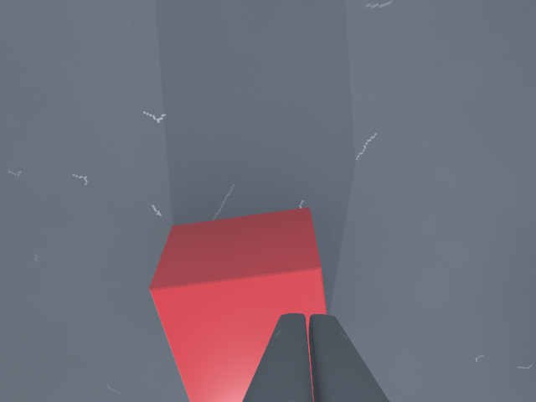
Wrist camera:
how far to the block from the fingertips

25 mm.

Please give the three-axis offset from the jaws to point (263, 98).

10 mm to the left; 35 mm up; 51 mm forward.

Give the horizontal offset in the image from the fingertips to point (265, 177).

10 mm to the left.

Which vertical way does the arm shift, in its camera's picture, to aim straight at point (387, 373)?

Down.

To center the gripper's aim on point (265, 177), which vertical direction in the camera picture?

Up.

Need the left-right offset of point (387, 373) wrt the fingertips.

39 mm to the right.

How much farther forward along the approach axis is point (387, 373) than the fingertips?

47 mm.

